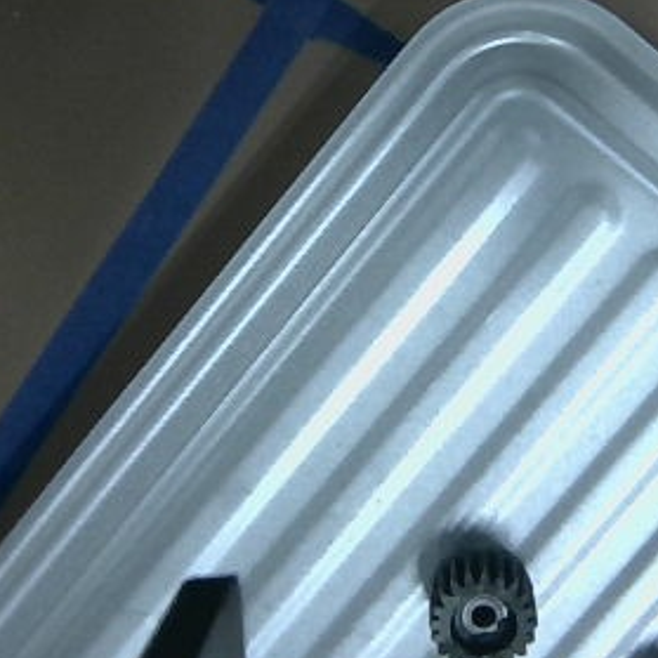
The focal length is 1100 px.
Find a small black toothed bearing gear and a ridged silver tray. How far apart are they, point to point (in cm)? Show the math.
Small black toothed bearing gear: pixel (479, 588), depth: about 21.5 cm
Ridged silver tray: pixel (548, 312), depth: about 22.1 cm
Offset in the image plane: about 5.5 cm
Depth offset = 22.1 - 21.5 = 0.6 cm
Distance = sqrt(offset in the image plane^2 + depth offset^2) = sqrt(5.5^2 + 0.6^2) = 5.5 cm
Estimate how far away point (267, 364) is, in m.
0.219
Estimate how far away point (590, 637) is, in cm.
22.9
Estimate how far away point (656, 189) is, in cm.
21.9
